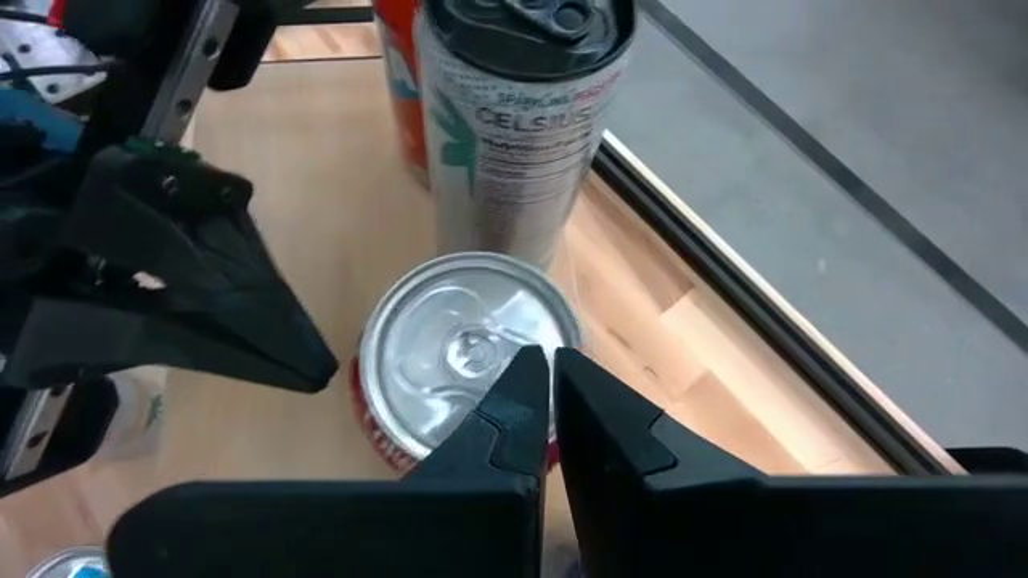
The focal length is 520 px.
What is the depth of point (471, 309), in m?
0.128
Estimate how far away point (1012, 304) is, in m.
1.412
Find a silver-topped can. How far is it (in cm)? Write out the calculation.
Pixel: (476, 305)
Endpoints: (356, 408), (542, 274)
Apparent size = √((542 - 356)² + (408 - 274)²) = 229 px
Actual size ≈ 5.5 cm
Distance = focal length × actual size / apparent size = 520 × 5.5 / 229 = 12.5 cm
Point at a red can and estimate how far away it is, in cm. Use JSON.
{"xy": [408, 105], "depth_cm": 21.7}
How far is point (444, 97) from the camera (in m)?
0.131
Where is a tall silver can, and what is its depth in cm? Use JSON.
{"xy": [522, 58], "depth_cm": 11.8}
